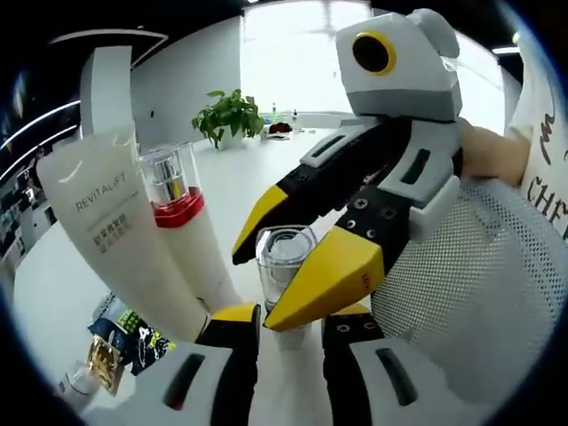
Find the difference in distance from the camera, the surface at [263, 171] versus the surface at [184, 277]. Around 0.44 meters.
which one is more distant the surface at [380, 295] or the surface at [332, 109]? The surface at [332, 109].
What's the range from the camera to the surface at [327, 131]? Around 1.46 meters.
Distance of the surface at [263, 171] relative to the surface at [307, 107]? Around 1.95 meters.
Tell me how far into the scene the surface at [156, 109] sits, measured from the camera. Around 2.21 meters.
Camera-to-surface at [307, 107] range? Around 2.07 meters.
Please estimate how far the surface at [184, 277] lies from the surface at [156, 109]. Around 3.48 meters.
